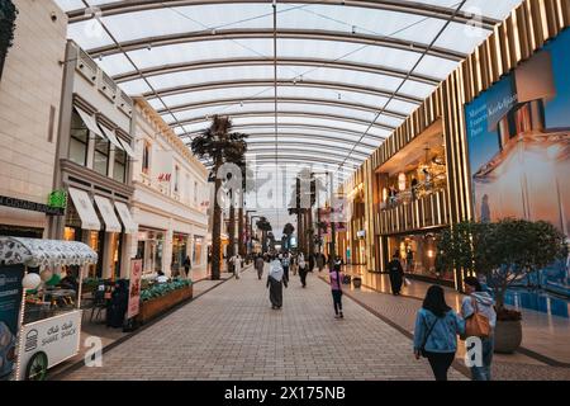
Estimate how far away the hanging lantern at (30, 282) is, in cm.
530.5
